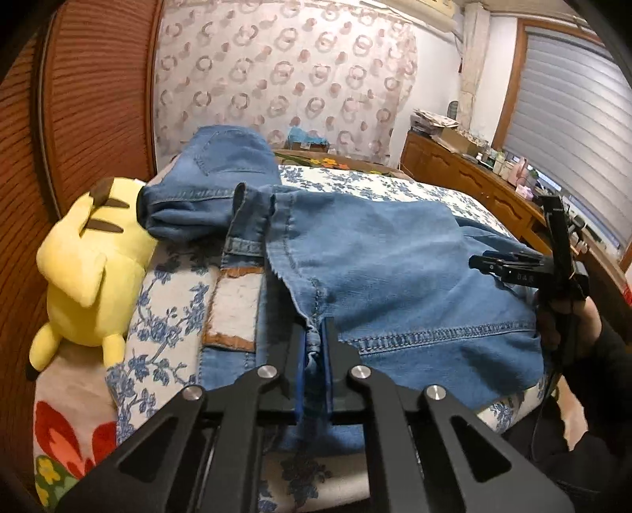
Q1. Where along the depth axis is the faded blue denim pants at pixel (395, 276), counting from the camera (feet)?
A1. 0.6 ft

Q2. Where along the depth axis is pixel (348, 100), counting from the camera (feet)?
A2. 5.6 ft

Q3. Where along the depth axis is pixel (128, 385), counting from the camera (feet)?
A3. 0.4 ft

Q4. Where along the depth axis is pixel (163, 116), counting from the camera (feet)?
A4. 4.7 ft

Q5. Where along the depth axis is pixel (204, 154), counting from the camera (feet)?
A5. 1.0 ft

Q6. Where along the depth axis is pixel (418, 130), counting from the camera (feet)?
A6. 6.2 ft

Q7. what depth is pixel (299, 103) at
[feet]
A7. 5.5 ft

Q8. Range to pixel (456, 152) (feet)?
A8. 4.9 ft

